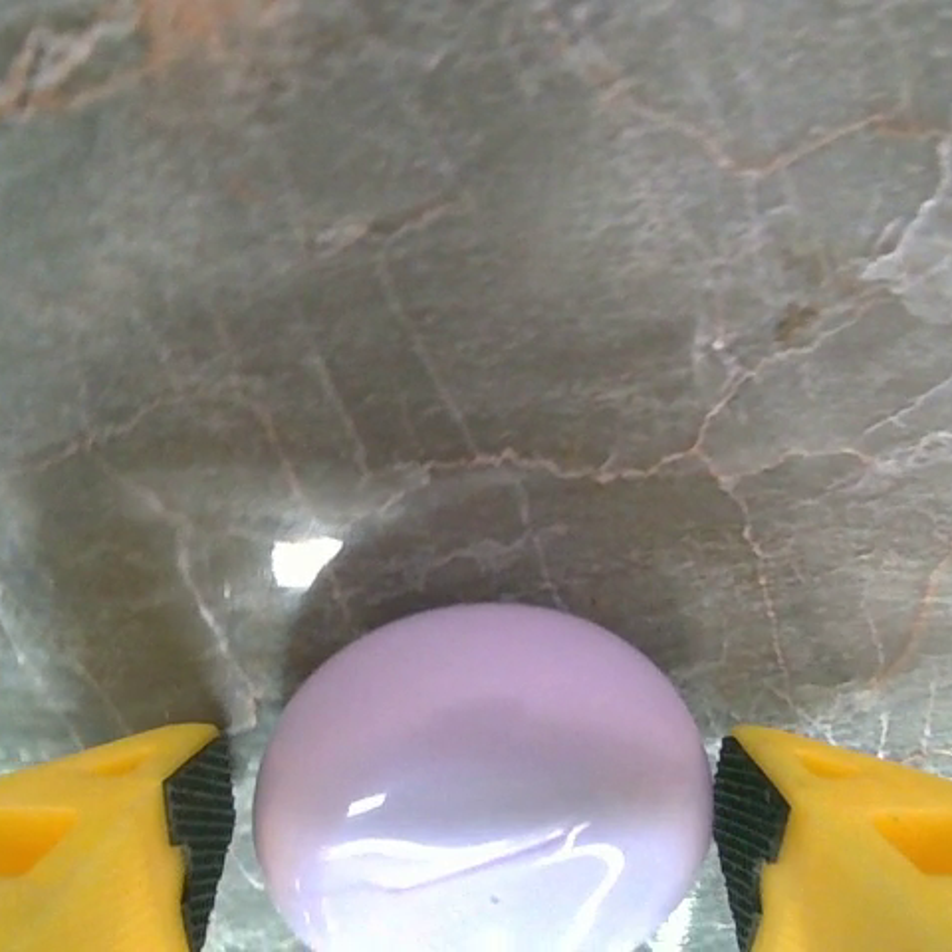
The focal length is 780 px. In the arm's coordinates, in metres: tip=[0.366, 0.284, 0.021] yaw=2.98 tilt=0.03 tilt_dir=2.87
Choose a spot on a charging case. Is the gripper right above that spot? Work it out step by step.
Charging case: pixel (482, 784)
Spot straight below the gripper: (473, 761)
Gap right in the image ≈ 0.001 m
Gap up in the image ≈ 0.015 m (measured in the arm's xy plane; from this camera angle, the point appears below the landing spot)
Image right, in the arm's axes = (cos(yaw), sin(yaw)) = (cos(2.98), sin(2.98)) = (-0.987, 0.161)
Image up, in the arm's axes = (-sin(yaw), cos(yaw)) = (-0.161, -0.987)
Move = gap right × image right + gap up × image up = 0.001 × (-0.987, 0.161) + 0.015 × (-0.161, -0.987) = (-0.003, -0.015) m
Target = tip + move = (0.366, 0.284) + (-0.003, -0.015) = (0.363, 0.269) m
Length of the move = √((-0.003)² + (-0.015)²) = 0.015 m
Lined up (within 0.02 m)? 0.015 < 0.02, so yes
